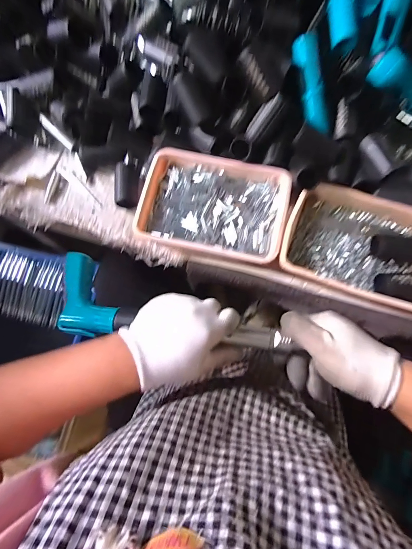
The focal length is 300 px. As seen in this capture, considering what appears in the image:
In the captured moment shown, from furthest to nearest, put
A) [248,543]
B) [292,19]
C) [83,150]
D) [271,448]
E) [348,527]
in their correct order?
[83,150]
[292,19]
[271,448]
[348,527]
[248,543]

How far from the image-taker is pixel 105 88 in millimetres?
458

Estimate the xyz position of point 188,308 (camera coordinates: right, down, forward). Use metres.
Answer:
(-0.017, 0.035, 0.298)

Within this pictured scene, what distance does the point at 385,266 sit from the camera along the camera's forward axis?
16.14 inches

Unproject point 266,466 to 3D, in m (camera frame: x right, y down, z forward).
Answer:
(0.049, 0.154, 0.238)

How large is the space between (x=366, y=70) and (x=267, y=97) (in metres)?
0.128

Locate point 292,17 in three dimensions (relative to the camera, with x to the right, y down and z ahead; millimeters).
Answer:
(108, -321, 372)

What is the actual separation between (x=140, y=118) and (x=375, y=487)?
3.443ft

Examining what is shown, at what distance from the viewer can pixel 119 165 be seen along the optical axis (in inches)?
17.50

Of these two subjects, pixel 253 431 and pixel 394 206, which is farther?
pixel 394 206

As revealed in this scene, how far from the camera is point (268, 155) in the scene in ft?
1.349

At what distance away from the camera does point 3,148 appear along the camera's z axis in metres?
0.476

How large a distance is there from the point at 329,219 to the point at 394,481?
785mm

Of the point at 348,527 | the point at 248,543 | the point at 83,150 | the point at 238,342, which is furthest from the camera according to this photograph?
the point at 83,150

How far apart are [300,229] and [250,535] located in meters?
0.348

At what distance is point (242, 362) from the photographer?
424 mm

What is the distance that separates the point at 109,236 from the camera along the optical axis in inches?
17.33

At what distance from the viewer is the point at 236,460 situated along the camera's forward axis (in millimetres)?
243

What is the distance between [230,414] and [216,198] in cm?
28.7

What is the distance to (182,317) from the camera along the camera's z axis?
29.4 cm

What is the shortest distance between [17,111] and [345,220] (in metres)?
0.524

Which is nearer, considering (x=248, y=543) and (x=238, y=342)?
(x=248, y=543)

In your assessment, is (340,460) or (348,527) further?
(340,460)
